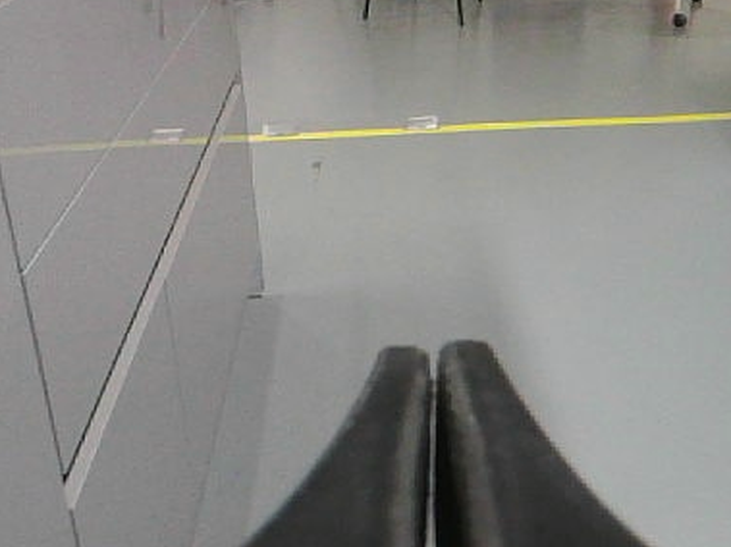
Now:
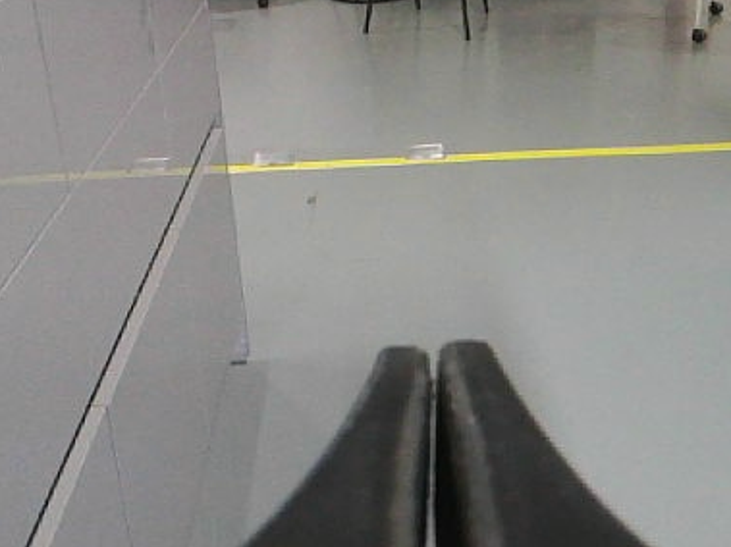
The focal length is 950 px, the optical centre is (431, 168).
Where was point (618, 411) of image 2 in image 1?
[589, 332]
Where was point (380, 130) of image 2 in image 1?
[380, 104]
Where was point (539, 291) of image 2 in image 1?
[523, 239]
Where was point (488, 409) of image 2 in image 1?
on the gripper
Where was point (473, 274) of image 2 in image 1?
[464, 225]
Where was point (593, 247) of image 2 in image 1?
[573, 202]
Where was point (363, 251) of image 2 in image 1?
[365, 207]
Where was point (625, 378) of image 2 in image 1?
[597, 307]
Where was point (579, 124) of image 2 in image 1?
[564, 99]
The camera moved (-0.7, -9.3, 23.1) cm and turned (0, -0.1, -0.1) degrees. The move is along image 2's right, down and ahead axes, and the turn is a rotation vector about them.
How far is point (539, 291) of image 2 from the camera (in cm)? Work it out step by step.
Match in image 1: (523, 239)
Lens distortion: small
Corrected for the turn = (523, 239) rotated by (0, 0.1, 0.1) degrees = (525, 239)
Disparity in y = 239 - 291 = -52 px
Pixels from centre = 239 - 168 = 71 px
Depth = (focal length * move down - pixels from centre * move ahead) / disparity = (950 * (-9.3) - 71 * 23.1) / (-52) = (-8835 - 1640.1) / (-52) = -10475.1 / (-52) = 201.4 cm
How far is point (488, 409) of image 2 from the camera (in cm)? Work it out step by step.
Match in image 1: it moves with the camera, so can't triangulate
Depth by eye ~ 9.7 cm
